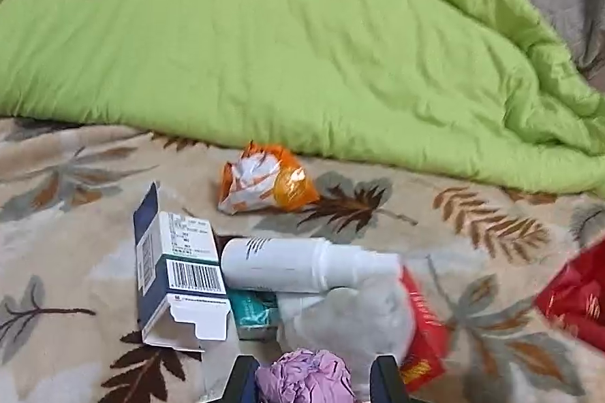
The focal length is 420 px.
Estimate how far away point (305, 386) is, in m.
0.11
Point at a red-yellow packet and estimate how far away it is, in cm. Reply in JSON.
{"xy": [422, 345], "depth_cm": 21.0}
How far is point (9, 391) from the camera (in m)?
0.16
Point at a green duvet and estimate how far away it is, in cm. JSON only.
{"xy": [292, 32], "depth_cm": 47.9}
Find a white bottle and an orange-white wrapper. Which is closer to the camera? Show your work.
White bottle: at (292, 265), depth ≈ 21.8 cm
Orange-white wrapper: at (266, 178), depth ≈ 32.6 cm
Depths: 21.8 < 32.6
Closer to the camera: white bottle
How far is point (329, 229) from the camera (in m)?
0.35
